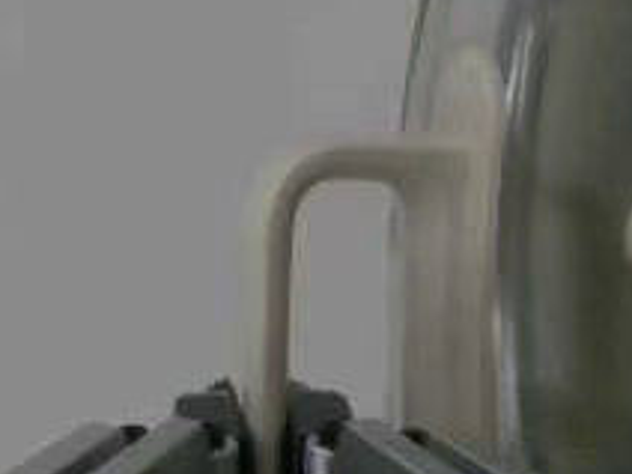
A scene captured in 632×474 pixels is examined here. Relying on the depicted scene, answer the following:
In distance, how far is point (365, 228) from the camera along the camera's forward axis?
0.502 m

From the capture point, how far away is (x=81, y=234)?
1.592ft

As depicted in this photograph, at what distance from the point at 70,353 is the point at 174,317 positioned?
0.055 metres

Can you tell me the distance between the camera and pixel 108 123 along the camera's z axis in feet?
1.588

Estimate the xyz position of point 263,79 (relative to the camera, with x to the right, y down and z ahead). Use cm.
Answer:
(-2.7, -8.0, 49.1)

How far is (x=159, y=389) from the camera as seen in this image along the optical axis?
49.3 cm

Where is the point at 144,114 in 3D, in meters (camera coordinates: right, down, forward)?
(-0.087, -0.062, 0.486)

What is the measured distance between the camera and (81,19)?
48.0 cm

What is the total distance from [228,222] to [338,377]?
96 mm

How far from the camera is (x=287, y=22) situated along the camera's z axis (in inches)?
19.32

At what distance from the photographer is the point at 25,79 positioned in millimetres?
479

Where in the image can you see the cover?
[573, 55]

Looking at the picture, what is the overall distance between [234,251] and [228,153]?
4.9 centimetres

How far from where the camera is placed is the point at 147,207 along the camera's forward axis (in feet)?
1.601

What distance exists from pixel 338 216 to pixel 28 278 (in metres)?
0.159
